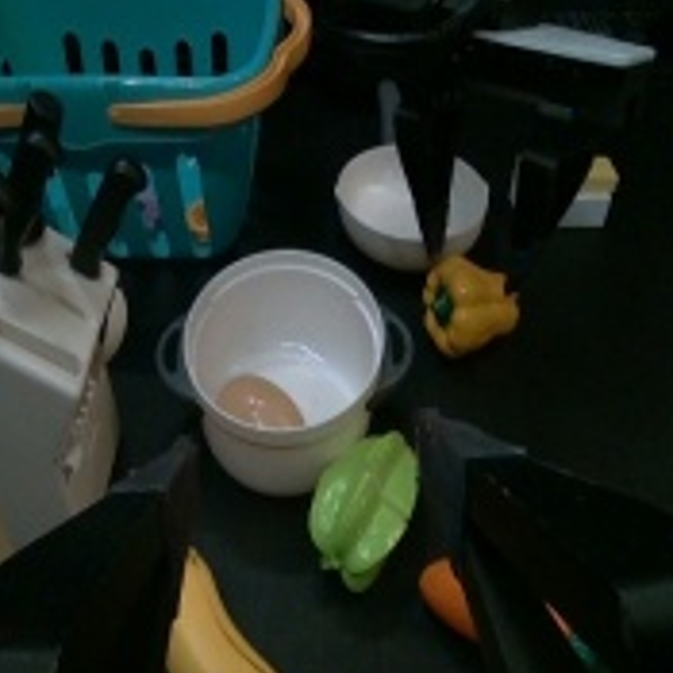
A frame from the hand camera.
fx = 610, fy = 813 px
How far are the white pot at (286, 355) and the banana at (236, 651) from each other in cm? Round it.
18
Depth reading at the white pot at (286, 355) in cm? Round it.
43
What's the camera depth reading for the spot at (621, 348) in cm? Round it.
46
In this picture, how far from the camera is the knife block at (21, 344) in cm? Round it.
25
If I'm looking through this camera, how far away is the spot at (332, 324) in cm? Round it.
42
